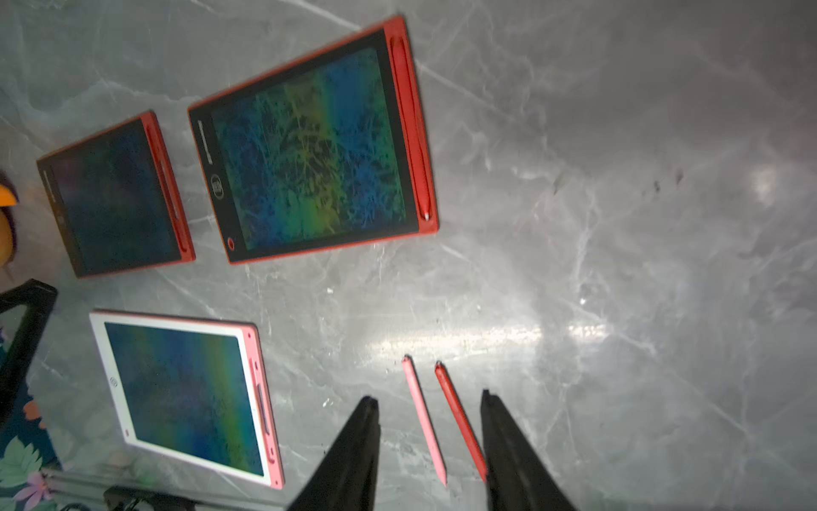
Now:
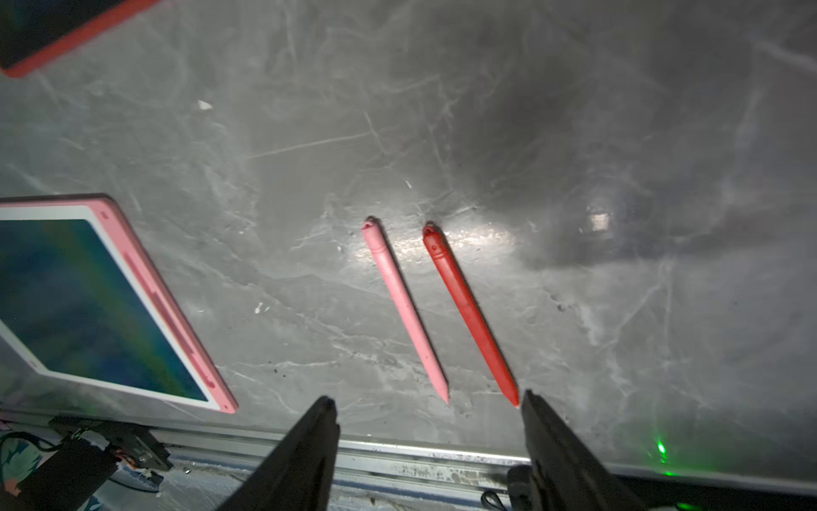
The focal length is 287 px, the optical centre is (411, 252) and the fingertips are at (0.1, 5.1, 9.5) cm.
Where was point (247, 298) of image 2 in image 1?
[320, 395]
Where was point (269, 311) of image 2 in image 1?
[332, 405]
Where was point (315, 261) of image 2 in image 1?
[370, 376]
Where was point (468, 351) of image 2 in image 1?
[459, 445]
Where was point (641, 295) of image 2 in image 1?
[553, 415]
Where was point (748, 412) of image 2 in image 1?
[634, 503]
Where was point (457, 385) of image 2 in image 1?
[452, 472]
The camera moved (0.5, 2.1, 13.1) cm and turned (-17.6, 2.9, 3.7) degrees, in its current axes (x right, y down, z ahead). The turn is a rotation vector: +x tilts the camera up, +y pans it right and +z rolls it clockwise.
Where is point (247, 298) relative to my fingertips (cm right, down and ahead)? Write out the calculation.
Match in image 1: (320, 395)
Lens distortion: small
With the camera's turn undone = (320, 395) rotated by (17.6, -2.9, -3.7) degrees = (319, 304)
Shift in x = 319 − 247 = 72 px
Pixels from centre = 319 − 411 = -92 px
Depth = (focal length × move right − pixels from centre × move ahead) / shift = (287 × 0.5 − (-92) × 13.1) / 72 = (143.5 − (-1205.2)) / 72 = 1348.7 / 72 = 18.7 cm
Right of the camera ≈ -10.7 cm
Down from the camera ≈ 2.8 cm
Offset = (right, down, depth) − fingertips = (-10.7, 2.8, 18.7) − (0.1, 5.1, 9.5) = (-10.8, -2.3, 9.2) cm
Between the fingers? no
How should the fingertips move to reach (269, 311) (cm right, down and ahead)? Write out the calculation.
Match in image 1: (332, 405)
Lens distortion: small
With the camera's turn undone = (332, 405) rotated by (17.6, -2.9, -3.7) degrees = (332, 311)
Shift in x = 332 − 269 = 63 px
Pixels from centre = 332 − 411 = -79 px
Depth = (focal length × move right − pixels from centre × move ahead) / shift = (287 × 0.5 − (-79) × 13.1) / 63 = (143.5 − (-1034.9)) / 63 = 1178.4 / 63 = 18.7 cm
Right of the camera ≈ -9.3 cm
Down from the camera ≈ 3.5 cm
Offset = (right, down, depth) − fingertips = (-9.3, 3.5, 18.7) − (0.1, 5.1, 9.5) = (-9.4, -1.6, 9.2) cm
Between the fingers? no
